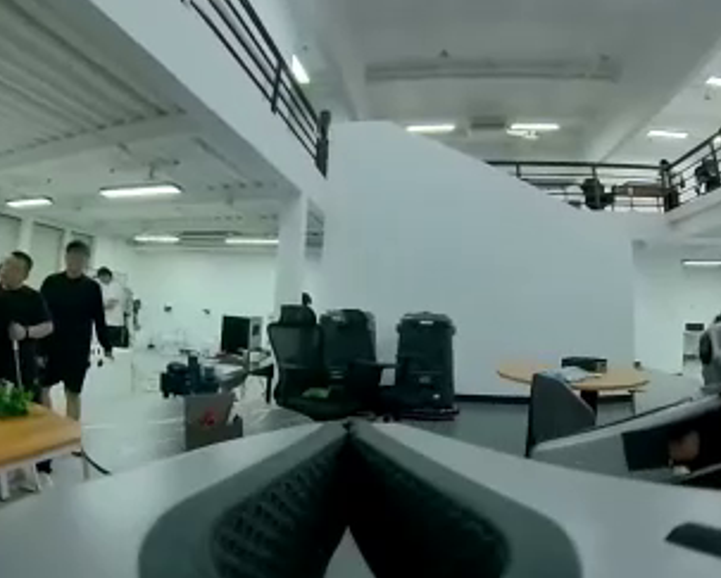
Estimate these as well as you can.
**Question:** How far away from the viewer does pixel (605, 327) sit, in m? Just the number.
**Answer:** 4.23

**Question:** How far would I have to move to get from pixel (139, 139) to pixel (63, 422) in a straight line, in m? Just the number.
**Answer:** 2.30

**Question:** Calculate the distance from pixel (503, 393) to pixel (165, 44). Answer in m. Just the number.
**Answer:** 4.85

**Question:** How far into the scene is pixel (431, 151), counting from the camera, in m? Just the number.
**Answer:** 4.58

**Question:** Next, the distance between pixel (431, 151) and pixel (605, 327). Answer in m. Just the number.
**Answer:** 3.30

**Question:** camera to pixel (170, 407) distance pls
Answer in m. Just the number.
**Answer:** 1.33

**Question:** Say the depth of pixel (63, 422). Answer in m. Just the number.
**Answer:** 1.52

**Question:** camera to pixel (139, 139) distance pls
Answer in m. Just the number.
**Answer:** 2.61

